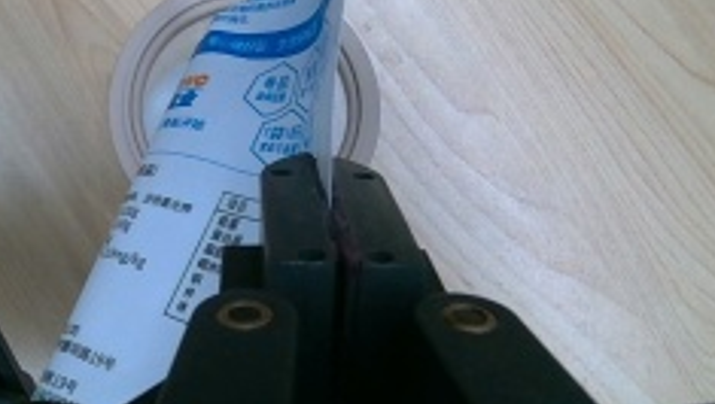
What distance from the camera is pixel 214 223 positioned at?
0.448 ft

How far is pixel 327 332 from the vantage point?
84 millimetres

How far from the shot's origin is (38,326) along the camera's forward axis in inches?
10.07

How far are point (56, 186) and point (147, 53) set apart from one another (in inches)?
4.20

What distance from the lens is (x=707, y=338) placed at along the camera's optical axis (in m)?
0.319

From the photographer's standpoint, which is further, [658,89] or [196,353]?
[658,89]

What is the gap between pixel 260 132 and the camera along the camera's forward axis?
0.148 m

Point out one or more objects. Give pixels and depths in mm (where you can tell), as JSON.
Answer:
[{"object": "clear lidded jar", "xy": [132, 80]}, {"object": "white printed pouch", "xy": [202, 217], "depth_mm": 138}]

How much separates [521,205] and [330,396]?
0.231 metres

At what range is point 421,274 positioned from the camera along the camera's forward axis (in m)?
0.083

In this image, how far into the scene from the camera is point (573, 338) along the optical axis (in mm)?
305

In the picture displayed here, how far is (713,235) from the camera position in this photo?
1.060 feet

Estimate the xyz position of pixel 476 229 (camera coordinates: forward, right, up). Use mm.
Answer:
(299, 50, -12)

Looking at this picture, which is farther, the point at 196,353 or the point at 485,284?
the point at 485,284

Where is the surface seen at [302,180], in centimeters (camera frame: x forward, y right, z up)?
(11.3, -1.0, 0.4)

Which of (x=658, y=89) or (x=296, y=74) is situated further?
(x=658, y=89)

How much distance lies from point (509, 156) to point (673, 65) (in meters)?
0.091

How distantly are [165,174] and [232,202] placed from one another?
0.018 m
